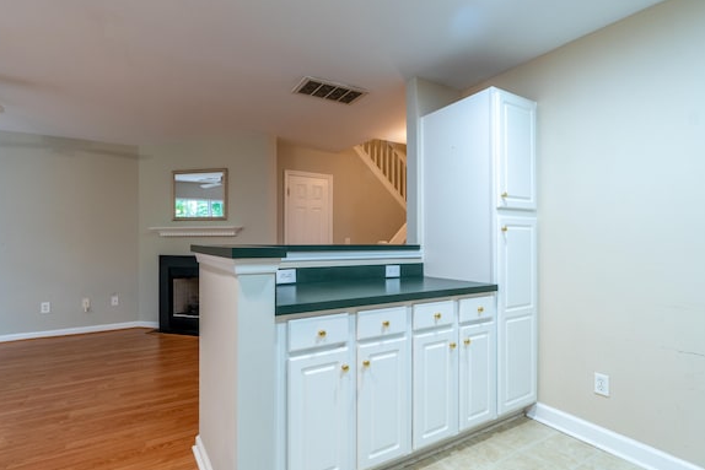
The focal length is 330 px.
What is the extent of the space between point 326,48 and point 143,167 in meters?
3.57

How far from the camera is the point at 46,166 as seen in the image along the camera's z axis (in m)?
3.96

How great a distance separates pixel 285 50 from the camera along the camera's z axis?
7.30ft

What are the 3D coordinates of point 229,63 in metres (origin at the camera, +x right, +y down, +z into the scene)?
(-0.92, -1.28, 2.38)

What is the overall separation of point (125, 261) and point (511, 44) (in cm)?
504

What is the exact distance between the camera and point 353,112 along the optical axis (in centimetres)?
338

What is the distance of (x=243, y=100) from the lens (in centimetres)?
306

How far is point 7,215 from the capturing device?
3.78 metres

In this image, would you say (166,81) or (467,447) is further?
(166,81)

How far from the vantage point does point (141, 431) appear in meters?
2.03

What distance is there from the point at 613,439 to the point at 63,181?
232 inches

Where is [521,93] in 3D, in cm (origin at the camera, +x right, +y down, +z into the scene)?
(122, -103, 241)

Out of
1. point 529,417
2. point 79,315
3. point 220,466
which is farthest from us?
point 79,315

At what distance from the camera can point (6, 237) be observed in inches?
149

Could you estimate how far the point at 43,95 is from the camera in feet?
9.23

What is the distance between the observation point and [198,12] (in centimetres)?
182

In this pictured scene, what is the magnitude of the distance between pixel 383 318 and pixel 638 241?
150 cm

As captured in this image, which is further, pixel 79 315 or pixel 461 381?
pixel 79 315

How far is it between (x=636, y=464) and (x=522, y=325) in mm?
832

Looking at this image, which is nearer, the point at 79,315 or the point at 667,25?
the point at 667,25

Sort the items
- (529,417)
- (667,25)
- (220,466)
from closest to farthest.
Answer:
1. (220,466)
2. (667,25)
3. (529,417)

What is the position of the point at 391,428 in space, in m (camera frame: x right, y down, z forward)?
(0.18, 0.93, 1.60)

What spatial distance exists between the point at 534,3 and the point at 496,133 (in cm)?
69
